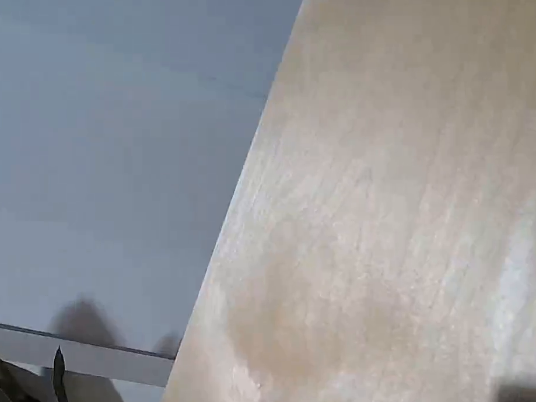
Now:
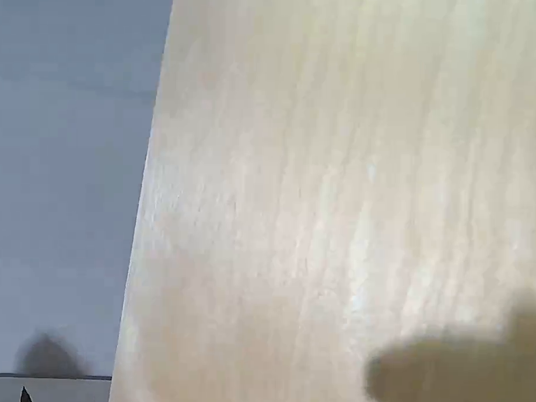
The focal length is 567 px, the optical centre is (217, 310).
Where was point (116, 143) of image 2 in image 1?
[185, 122]
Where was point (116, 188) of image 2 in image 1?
[178, 167]
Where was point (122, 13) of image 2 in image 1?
out of view
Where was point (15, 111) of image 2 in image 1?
[91, 76]
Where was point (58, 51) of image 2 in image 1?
[144, 23]
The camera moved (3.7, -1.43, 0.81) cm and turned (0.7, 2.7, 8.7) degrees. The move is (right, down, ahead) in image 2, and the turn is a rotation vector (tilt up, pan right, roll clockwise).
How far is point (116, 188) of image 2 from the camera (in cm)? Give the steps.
Same point in image 1: (178, 167)
Lens distortion: small
With the camera's turn undone = (178, 167) rotated by (-0.7, -2.7, -8.7) degrees = (131, 183)
Shift in x = 131 - 116 = 15 px
Pixels from centre = 131 - 217 = -86 px
Depth = (focal length * move right - pixels from centre * move ahead) / shift = (567 * 3.7 - (-86) * 0.81) / 15 = (2097.9 - (-69.66)) / 15 = 2167.56 / 15 = 144.5 cm
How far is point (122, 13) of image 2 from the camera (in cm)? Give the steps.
Same point in image 1: out of view, so can't triangulate
Depth by eye: about 119.1 cm
